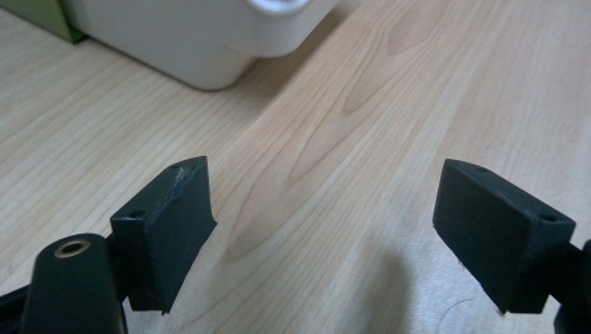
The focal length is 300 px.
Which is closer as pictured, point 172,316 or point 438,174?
point 172,316

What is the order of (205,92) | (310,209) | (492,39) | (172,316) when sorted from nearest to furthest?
(172,316) < (310,209) < (205,92) < (492,39)

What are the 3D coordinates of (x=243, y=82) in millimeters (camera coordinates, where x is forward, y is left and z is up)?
(161, 28, 45)

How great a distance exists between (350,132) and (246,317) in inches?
3.56

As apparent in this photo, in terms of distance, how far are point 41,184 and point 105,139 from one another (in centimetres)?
3.0

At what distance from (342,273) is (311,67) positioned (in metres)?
0.11

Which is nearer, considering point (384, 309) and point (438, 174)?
point (384, 309)

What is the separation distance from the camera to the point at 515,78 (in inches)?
6.72

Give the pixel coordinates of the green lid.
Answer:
(38, 14)

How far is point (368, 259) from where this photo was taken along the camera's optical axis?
111 mm

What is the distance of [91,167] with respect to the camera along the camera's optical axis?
12.8 cm

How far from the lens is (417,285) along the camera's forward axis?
0.11 metres

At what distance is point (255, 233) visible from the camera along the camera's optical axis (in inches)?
4.52

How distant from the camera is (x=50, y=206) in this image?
118 mm

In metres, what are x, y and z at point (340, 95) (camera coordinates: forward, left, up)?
(0.158, -0.024, 0.038)

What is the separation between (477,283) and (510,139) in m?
0.08

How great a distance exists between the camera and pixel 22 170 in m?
0.13

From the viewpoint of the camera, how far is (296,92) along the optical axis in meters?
0.16
